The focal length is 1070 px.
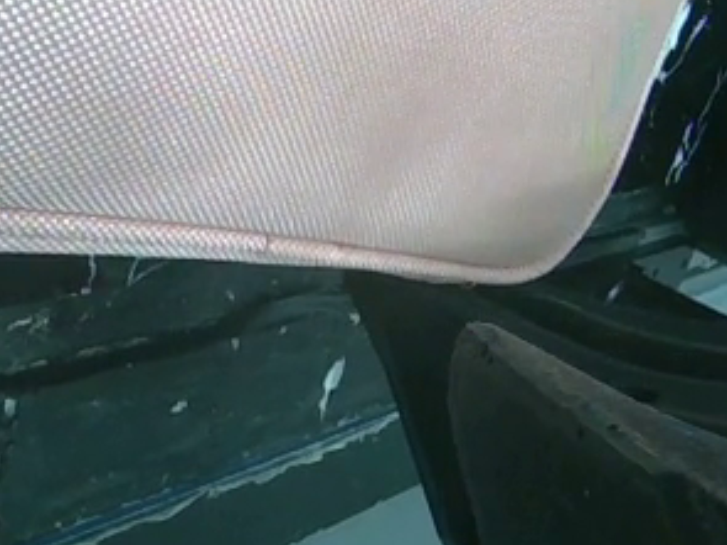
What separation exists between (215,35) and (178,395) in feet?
0.770

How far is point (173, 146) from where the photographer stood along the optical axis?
0.161 m

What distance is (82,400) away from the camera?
337 millimetres

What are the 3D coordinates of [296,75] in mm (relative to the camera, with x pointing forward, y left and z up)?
(174, 11, 32)

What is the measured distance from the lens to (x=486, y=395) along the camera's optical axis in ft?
0.454

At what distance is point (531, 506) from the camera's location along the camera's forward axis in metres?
0.126

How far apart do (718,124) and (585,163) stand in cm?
41.1

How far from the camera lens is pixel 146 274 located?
33.1 centimetres

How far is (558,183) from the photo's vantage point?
267 mm

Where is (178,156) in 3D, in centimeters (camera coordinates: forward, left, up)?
(16.2, 2.9, 1.8)

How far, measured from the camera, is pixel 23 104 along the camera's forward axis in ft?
0.441

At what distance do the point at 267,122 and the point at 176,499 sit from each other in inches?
10.06

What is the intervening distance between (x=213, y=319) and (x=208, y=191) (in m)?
0.202

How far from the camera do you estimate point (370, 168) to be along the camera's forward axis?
20.4 centimetres

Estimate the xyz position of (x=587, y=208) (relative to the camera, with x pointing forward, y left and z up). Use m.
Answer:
(0.288, -0.055, 0.017)

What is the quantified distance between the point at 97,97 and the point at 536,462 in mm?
74

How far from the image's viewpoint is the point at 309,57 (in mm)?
175
